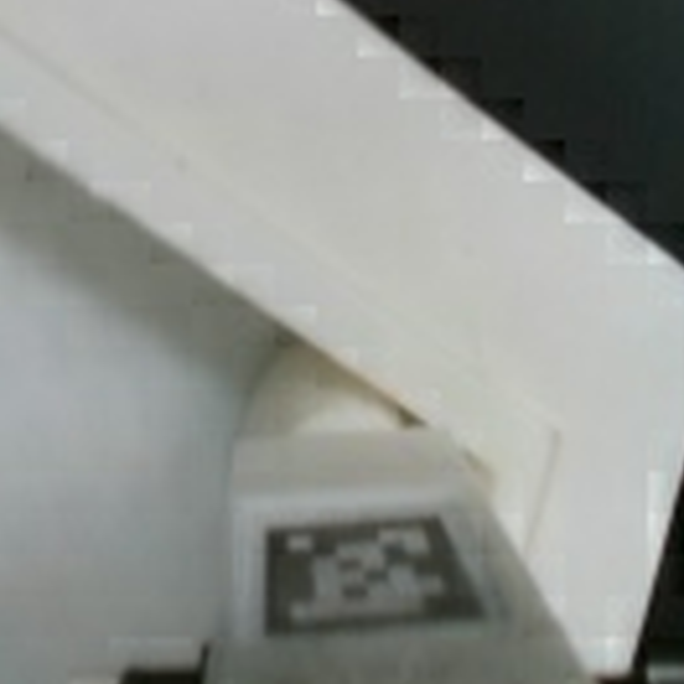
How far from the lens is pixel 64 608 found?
0.151 metres

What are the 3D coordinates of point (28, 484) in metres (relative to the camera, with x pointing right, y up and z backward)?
(-0.056, -0.014, -0.147)

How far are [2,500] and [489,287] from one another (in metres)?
0.089

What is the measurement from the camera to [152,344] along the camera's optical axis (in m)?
0.146

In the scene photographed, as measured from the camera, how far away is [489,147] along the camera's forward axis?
0.122 meters

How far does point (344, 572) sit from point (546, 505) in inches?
2.20

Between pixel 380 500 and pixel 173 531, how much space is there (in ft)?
0.220

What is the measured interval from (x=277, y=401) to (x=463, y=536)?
0.049m

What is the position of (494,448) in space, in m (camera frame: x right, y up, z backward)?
(0.024, -0.009, -0.128)

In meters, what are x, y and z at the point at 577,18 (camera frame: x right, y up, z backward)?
(0.043, 0.033, -0.149)

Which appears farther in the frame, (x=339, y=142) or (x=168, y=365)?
(x=168, y=365)

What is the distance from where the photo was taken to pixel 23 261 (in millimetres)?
142

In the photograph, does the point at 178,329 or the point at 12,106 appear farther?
the point at 178,329

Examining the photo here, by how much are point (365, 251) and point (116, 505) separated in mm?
58

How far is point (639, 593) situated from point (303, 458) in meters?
0.061

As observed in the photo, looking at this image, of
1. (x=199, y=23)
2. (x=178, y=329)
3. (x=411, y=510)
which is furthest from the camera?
(x=178, y=329)

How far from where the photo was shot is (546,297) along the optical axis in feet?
0.414

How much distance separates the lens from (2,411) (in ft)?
0.475

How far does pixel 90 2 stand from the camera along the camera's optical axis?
0.112 metres

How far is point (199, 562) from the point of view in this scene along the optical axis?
0.502 ft

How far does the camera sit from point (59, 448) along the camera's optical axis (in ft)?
0.482

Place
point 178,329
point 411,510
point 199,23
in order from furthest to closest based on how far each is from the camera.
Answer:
1. point 178,329
2. point 199,23
3. point 411,510

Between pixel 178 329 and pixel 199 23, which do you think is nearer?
pixel 199 23
